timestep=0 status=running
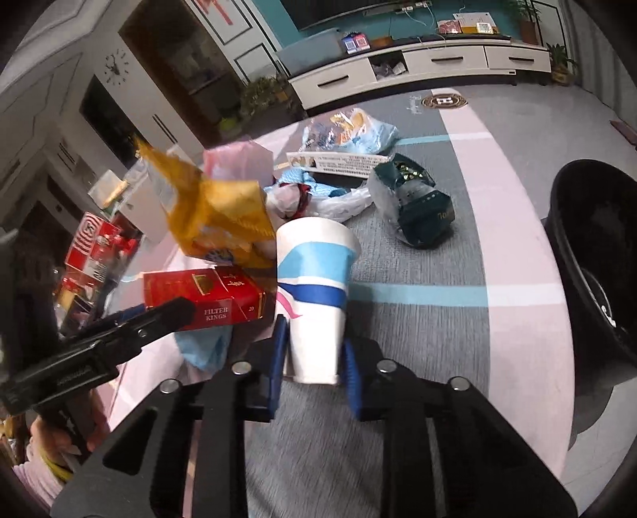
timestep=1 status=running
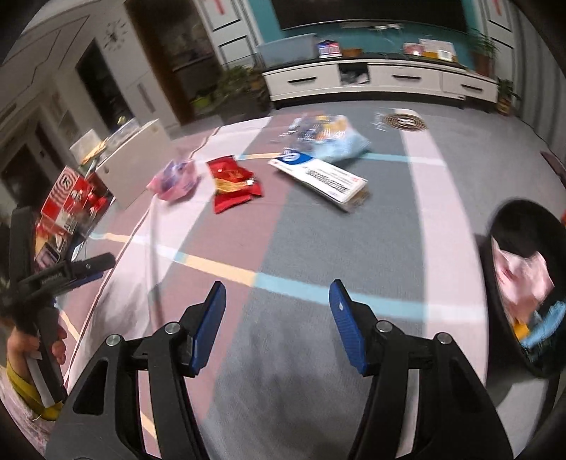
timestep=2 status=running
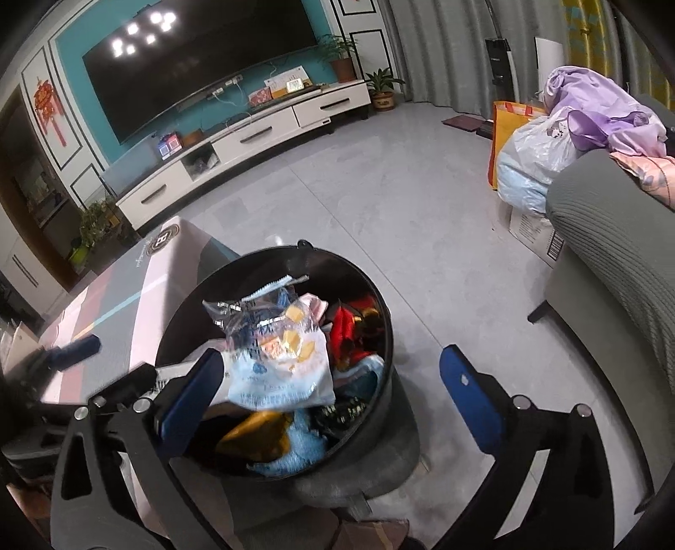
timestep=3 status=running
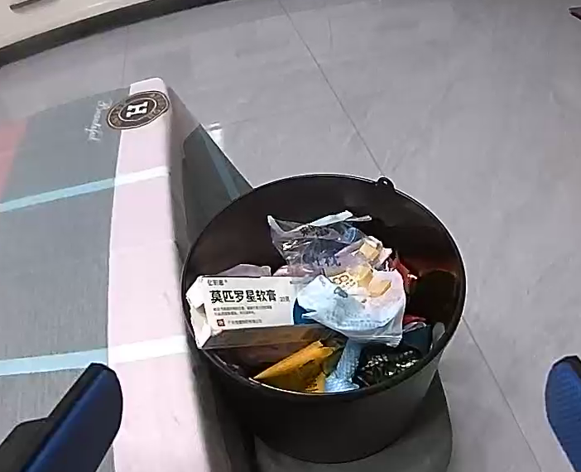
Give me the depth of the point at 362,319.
Roughly 37.0 centimeters.

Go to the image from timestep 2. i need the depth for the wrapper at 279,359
Roughly 19.2 centimeters.

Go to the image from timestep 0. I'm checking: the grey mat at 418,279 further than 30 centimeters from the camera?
No.

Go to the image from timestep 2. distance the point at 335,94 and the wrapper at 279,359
Roughly 193.6 centimeters.

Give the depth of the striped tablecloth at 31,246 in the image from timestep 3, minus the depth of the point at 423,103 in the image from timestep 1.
-77.6 centimeters.

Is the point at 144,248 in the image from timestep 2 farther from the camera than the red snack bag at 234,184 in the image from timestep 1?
Yes.

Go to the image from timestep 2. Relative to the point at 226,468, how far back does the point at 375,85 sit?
Roughly 159.9 centimeters.

